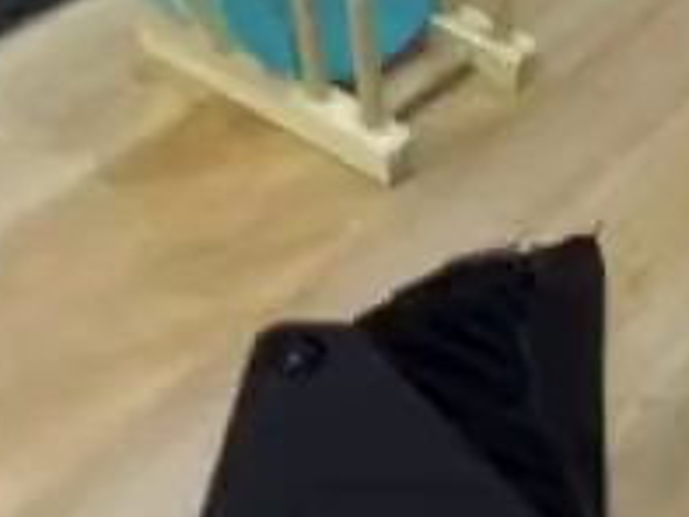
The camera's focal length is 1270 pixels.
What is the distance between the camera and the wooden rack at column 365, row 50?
40.8cm.
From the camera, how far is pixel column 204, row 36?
44.3cm.
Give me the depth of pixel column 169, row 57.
49.0cm.
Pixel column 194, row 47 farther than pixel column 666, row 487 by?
14.0cm.
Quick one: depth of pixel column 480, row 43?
46.2cm.
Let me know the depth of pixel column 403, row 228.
42.0cm.
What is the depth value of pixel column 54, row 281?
41.8cm.
